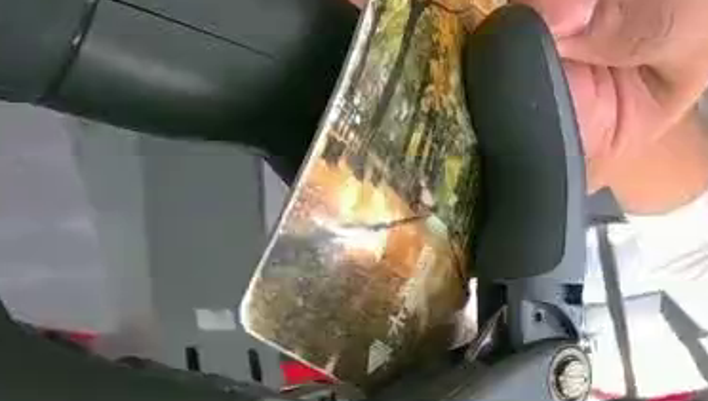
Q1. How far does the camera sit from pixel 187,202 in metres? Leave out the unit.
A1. 1.21

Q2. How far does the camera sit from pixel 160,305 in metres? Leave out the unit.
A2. 1.12

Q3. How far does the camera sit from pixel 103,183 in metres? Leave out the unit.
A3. 1.23

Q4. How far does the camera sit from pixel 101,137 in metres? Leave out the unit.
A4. 1.27

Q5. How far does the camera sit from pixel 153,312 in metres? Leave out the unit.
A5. 1.11

